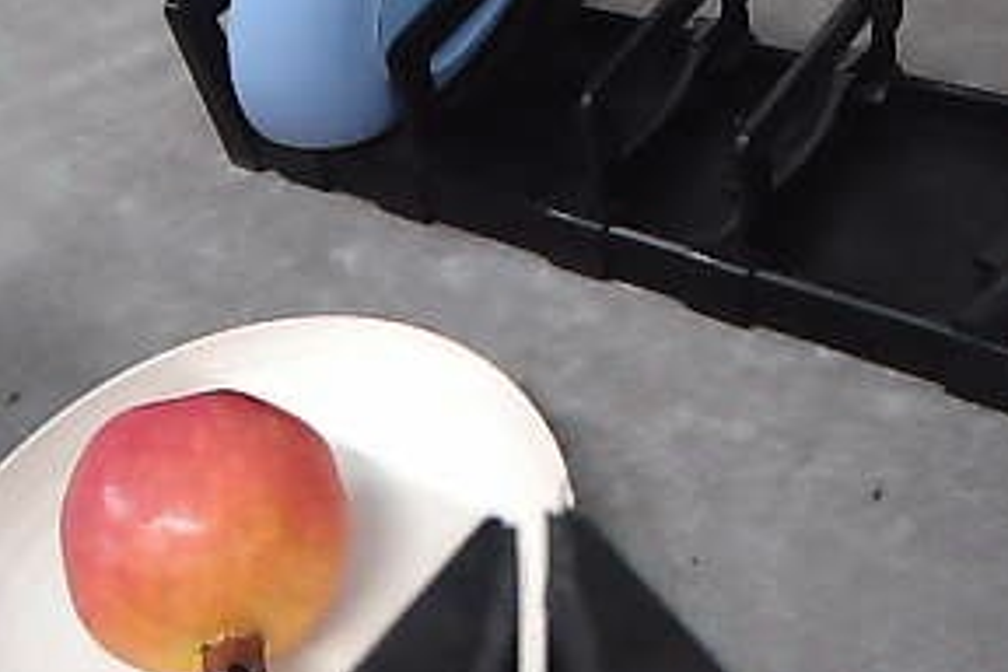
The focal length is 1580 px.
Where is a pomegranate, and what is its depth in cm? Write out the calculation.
Location: (204, 505)
Endpoints: (66, 489), (338, 580)
Apparent size = sqrt((338 - 66)^2 + (580 - 489)^2) = 287 px
Real size: about 7.7 cm
Distance = focal length * real size / apparent size = 1580 * 7.7 / 287 = 42.4 cm
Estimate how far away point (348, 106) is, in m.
0.54
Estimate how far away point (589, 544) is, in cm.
10.3
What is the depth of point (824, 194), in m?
0.54
